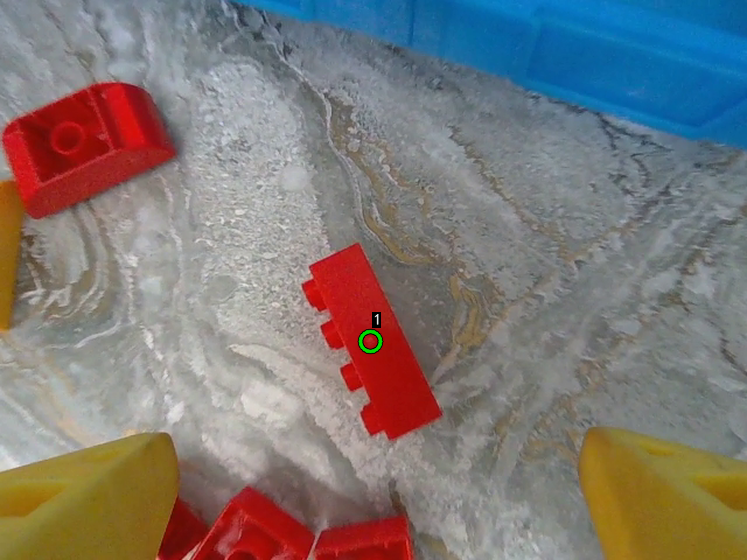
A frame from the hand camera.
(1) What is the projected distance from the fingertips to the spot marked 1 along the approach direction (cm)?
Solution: 5.9 centimeters
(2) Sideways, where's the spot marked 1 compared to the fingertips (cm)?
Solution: left 0.2 centimeters
